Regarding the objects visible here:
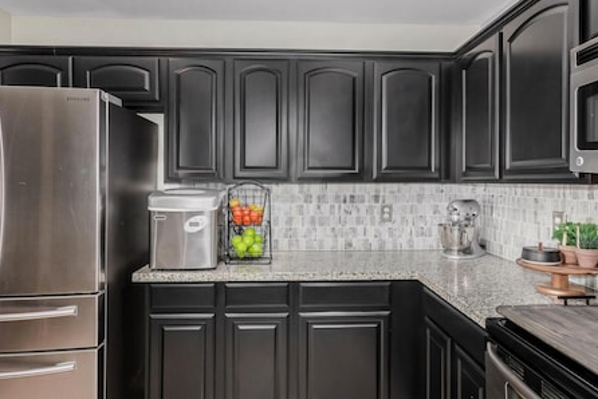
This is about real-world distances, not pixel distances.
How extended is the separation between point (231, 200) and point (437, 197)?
4.80 feet

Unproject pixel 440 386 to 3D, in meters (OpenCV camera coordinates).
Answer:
(0.69, 0.90, 2.11)

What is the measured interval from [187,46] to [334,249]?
1745 mm

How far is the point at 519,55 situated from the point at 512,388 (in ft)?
4.52

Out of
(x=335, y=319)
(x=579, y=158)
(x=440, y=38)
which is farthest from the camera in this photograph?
(x=440, y=38)

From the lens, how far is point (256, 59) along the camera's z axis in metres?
2.69

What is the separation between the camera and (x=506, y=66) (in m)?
2.00

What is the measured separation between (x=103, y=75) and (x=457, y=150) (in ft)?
7.33

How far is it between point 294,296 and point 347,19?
1.87 meters

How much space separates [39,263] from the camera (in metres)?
2.01

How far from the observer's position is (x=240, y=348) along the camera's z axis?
241cm

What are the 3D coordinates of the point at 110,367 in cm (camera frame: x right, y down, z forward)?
(-93, 83, 220)

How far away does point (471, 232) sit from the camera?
2.67 m

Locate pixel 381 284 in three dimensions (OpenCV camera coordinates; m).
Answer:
(0.46, 0.47, 2.42)

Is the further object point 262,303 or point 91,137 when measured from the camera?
point 262,303

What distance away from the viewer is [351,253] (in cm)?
296

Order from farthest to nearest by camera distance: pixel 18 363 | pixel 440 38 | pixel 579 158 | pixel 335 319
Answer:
1. pixel 440 38
2. pixel 335 319
3. pixel 18 363
4. pixel 579 158

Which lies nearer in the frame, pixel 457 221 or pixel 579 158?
pixel 579 158

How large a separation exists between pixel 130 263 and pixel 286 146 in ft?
3.71

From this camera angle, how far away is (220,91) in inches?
106

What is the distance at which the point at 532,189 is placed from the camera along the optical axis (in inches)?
92.4

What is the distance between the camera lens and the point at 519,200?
2470 millimetres
